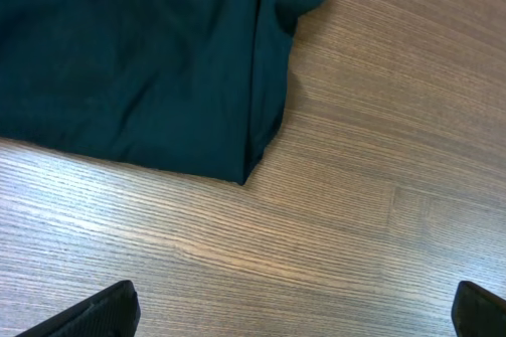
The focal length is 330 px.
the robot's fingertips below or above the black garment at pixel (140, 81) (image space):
below
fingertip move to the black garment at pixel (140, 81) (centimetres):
10.2 to the left / 3.8 up / 14.6 forward
